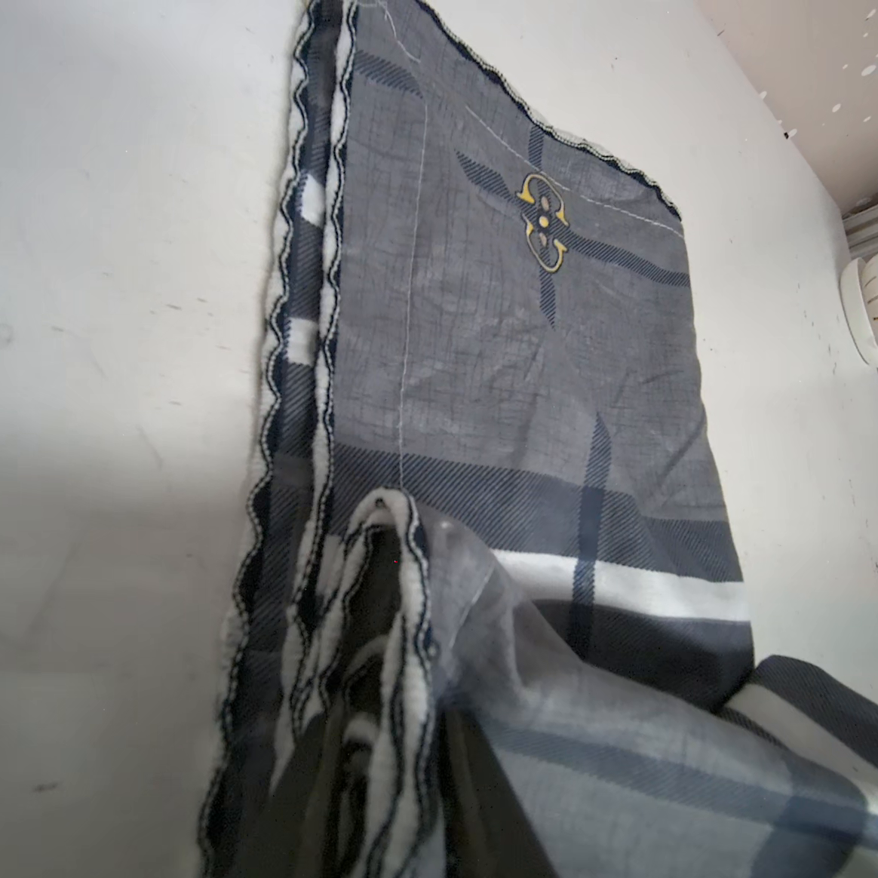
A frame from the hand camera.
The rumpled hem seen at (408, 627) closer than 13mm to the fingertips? No
